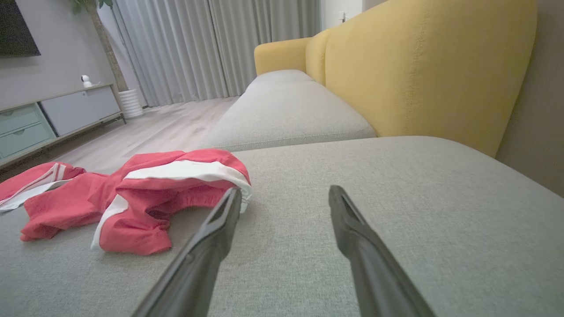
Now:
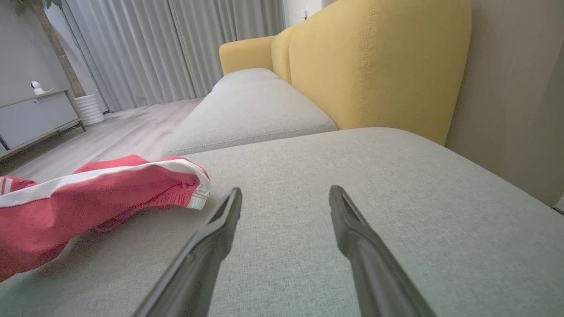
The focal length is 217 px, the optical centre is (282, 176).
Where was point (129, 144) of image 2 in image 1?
[165, 138]
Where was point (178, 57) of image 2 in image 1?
[214, 57]
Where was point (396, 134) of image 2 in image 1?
[446, 145]
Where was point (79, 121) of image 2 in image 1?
[121, 114]
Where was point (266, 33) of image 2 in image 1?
[301, 35]
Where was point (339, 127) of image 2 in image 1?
[378, 133]
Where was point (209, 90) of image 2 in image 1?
[242, 90]
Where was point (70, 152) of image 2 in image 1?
[112, 142]
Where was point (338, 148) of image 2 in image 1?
[384, 156]
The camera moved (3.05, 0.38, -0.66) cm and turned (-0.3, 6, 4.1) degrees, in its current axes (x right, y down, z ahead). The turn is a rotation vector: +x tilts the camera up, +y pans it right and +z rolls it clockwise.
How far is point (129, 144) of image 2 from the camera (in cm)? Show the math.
In image 1: (165, 138)
Lens distortion: small
With the camera's turn undone = (165, 138) rotated by (0.3, -6, -4.1) degrees = (131, 144)
Disparity in x = 131 − 129 = 2 px, too small to triangulate
Estimated depth ≈ 186.6 cm
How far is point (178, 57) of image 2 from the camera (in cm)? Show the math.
In image 1: (214, 57)
Lens distortion: small
With the camera's turn undone = (214, 57) rotated by (0.3, -6, -4.1) degrees = (179, 57)
Disparity in x = 179 − 178 = 1 px, too small to triangulate
Estimated depth ≈ 327.3 cm
